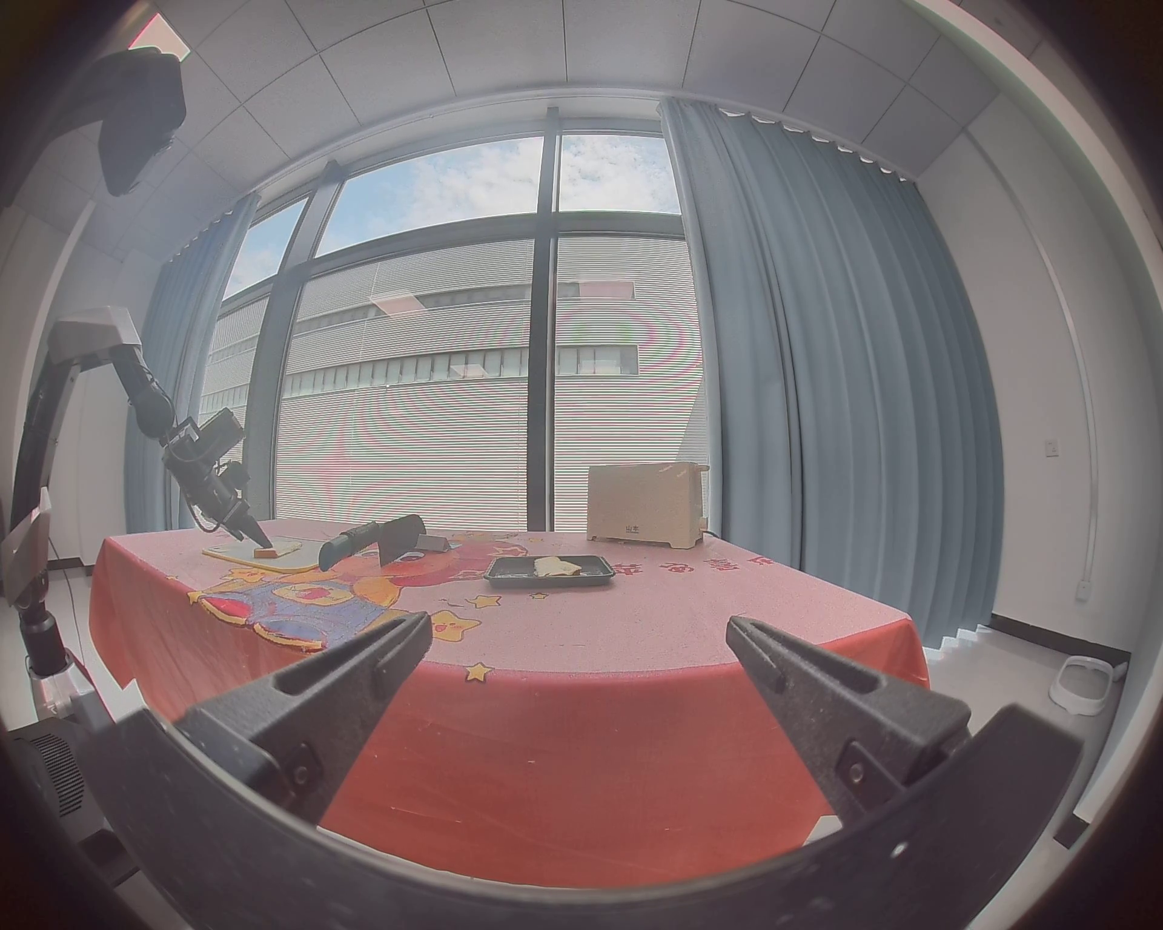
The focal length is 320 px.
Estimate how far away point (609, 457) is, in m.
1.11
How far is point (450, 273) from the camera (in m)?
1.17
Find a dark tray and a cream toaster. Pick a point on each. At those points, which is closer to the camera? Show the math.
Dark tray: pixel (510, 577), depth ≈ 35.5 cm
Cream toaster: pixel (647, 502), depth ≈ 59.4 cm
Compare the depths: 35.5 < 59.4
Answer: dark tray
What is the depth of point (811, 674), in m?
0.06
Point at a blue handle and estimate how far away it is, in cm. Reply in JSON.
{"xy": [371, 538], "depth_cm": 36.3}
